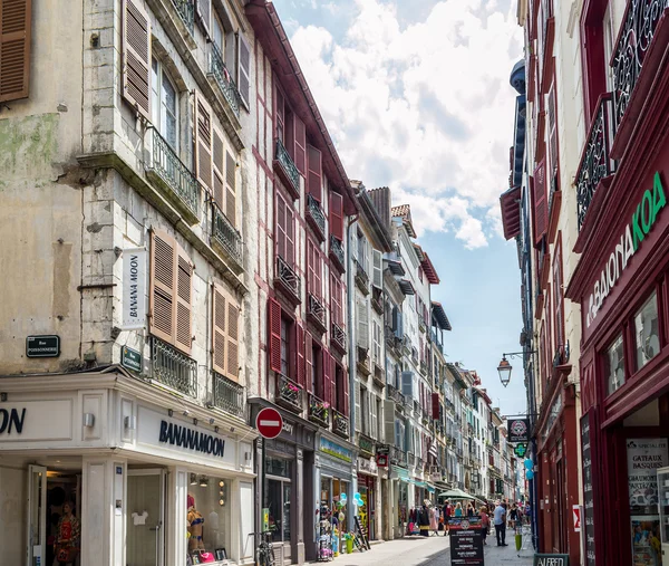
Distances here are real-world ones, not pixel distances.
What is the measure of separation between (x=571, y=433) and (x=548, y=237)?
16.9 feet

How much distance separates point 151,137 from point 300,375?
38.9 ft

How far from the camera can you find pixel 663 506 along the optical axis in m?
8.32

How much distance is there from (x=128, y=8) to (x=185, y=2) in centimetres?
329

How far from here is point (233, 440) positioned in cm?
1920

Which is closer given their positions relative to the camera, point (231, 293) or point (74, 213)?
point (74, 213)

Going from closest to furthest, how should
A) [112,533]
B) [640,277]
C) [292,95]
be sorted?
[640,277] → [112,533] → [292,95]

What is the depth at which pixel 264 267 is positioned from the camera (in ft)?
73.9

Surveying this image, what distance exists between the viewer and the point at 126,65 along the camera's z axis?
1354 centimetres

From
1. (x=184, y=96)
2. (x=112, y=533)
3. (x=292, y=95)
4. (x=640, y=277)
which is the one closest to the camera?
(x=640, y=277)

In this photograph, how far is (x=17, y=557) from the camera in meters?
12.5

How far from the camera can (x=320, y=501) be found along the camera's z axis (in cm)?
2728

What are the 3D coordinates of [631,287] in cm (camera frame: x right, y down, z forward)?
(236, 4, 769)

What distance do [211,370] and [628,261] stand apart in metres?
11.0

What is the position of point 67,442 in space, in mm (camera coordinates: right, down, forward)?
(-3398, 2029, 12320)

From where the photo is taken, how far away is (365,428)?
121ft

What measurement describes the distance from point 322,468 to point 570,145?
1641cm

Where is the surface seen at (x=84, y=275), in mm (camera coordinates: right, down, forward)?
(-3302, -103, 12773)

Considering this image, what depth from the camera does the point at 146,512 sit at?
48.8 feet

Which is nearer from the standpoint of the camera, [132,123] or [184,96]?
[132,123]

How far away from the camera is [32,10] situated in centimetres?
1345

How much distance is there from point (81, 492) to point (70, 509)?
36.1 inches

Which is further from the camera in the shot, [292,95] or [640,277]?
[292,95]
